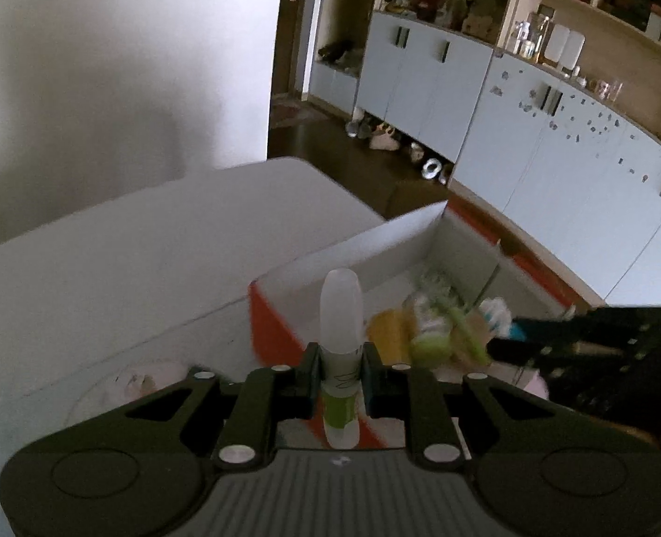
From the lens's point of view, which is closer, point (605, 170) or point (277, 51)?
point (605, 170)

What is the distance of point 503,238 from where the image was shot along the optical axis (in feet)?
1.643

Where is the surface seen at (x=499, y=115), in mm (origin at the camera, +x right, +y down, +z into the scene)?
(886, -808, 1547)

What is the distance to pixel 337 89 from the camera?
244.1 cm

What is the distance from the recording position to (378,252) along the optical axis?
377 mm

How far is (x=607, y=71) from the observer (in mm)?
1127

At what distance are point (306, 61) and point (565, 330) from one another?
2.898 m

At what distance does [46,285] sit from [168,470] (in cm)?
45.0

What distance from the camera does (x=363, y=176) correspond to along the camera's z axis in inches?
79.18

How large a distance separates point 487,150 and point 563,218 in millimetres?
559

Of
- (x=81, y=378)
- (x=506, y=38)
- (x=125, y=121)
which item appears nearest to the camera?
(x=81, y=378)

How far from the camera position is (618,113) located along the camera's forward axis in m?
1.019

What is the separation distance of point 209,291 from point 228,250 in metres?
0.071

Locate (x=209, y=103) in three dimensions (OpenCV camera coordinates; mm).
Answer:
(-419, -564, 1045)

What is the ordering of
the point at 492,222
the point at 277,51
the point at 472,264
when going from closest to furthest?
1. the point at 472,264
2. the point at 492,222
3. the point at 277,51

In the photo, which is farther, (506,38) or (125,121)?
(506,38)

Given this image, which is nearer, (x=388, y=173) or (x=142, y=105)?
(x=142, y=105)

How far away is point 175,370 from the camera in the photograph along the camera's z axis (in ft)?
1.016

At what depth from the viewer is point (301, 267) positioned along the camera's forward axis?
310mm

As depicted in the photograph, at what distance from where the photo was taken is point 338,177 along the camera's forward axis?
1960mm

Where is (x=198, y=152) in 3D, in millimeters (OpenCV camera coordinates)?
(-481, -418, 1144)

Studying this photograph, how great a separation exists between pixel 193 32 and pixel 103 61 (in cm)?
29.4

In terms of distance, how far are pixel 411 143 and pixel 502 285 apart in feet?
6.524
